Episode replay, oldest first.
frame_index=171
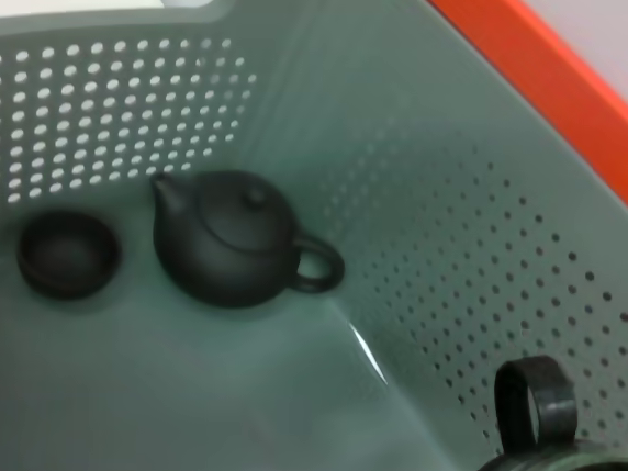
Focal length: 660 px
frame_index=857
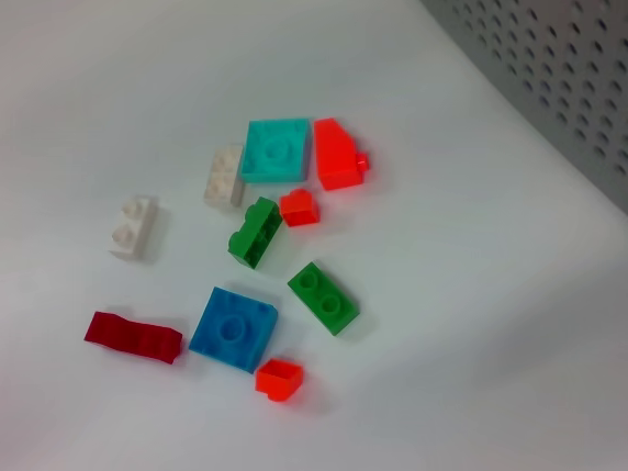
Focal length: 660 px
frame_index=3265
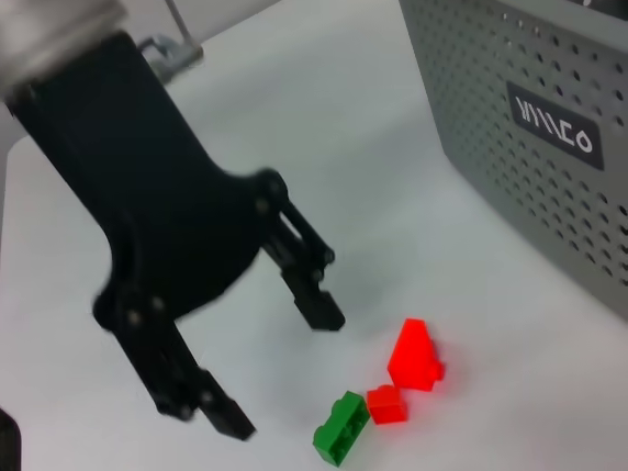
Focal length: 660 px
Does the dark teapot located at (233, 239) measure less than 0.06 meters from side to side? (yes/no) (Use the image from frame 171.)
No.

